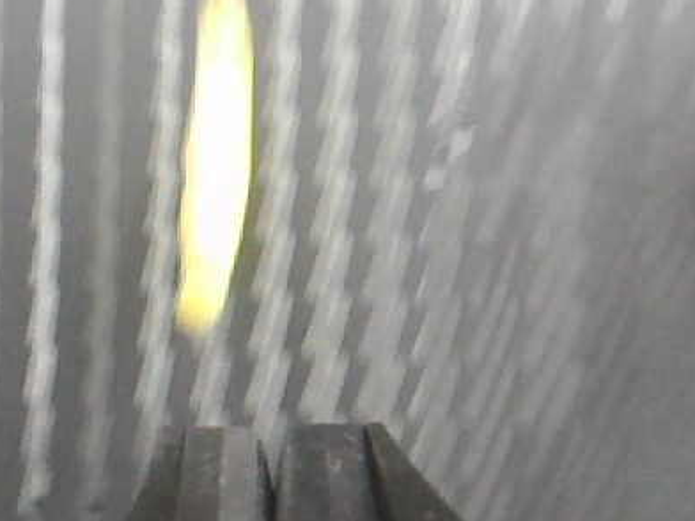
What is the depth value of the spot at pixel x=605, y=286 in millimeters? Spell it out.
two hundred seventy-two millimetres
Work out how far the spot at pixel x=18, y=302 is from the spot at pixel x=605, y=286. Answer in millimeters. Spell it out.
one hundred seventy-three millimetres
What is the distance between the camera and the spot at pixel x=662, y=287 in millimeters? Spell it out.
two hundred seventy-five millimetres
